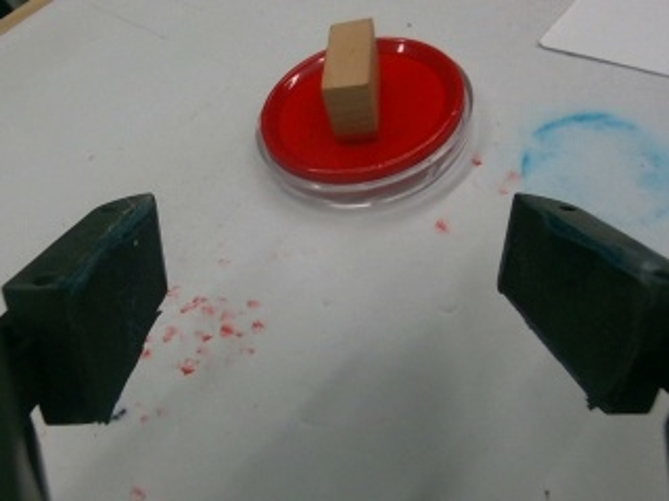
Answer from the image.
Please give distance of pixel column 57, row 28 from the small wooden stamp block near column 352, row 78. Reply in plain English.
Straight-line distance, pixel column 57, row 28 to the small wooden stamp block near column 352, row 78: 0.278 metres.
distance pixel column 302, row 360 and pixel column 153, row 351
Use a full sentence.
A string stretched from pixel column 302, row 360 to pixel column 153, row 351 would measure 0.051 metres.
If you stretched a string from pixel column 561, row 53 straight to pixel column 147, row 318, how long would it be? Use a full sentence.
The 3D distance between pixel column 561, row 53 and pixel column 147, row 318 comes to 0.179 metres.
Which sits closer to the camera, pixel column 513, row 120 or pixel column 316, row 343, in this frame? Use a full sentence.
Between pixel column 513, row 120 and pixel column 316, row 343, the one that comes first in depth is pixel column 316, row 343.
Which is nearer to us in this shot, pixel column 147, row 318 or the small wooden stamp block near column 352, row 78? Use a full sentence.
In this photo, of pixel column 147, row 318 and the small wooden stamp block near column 352, row 78, the one closer to the camera is pixel column 147, row 318.
